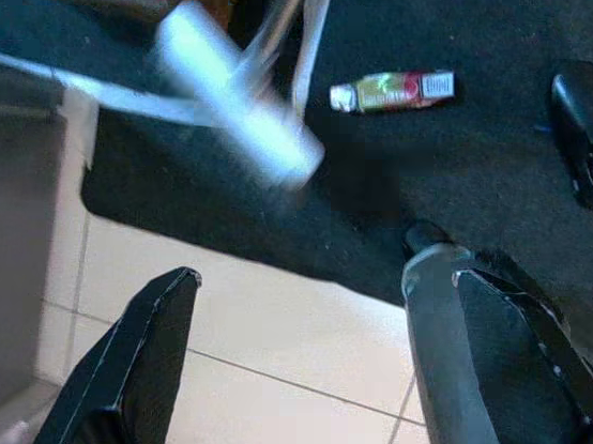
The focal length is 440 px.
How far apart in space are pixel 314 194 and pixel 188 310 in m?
0.520

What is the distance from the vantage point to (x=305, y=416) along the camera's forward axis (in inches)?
27.12

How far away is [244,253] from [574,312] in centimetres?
46.5

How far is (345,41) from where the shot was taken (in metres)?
0.577

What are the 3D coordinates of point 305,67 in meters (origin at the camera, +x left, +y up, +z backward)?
(-0.012, 0.210, -0.589)

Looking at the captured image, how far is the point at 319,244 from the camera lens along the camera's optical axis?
63.2cm

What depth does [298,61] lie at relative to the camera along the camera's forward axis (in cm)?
58.9

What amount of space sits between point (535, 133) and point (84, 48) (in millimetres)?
652

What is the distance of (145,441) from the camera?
0.074 metres

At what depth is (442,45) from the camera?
0.559 meters

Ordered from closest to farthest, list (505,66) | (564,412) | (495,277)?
(564,412), (495,277), (505,66)

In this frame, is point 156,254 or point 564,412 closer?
point 564,412

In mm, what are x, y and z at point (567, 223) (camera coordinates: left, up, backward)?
(-354, -1, -557)

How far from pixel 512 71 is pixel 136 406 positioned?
609mm

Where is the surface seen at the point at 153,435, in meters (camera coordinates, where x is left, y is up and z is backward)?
(0.026, -0.039, -0.078)

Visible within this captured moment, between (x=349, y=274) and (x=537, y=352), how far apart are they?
1.834ft

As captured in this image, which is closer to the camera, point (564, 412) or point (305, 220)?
point (564, 412)

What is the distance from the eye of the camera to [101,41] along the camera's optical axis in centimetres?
64.2

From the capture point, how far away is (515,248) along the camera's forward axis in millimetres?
575

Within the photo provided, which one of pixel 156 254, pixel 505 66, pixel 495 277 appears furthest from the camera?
pixel 156 254

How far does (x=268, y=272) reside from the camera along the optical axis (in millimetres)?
656

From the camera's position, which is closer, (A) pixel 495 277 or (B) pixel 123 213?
(A) pixel 495 277

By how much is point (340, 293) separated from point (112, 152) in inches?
16.22
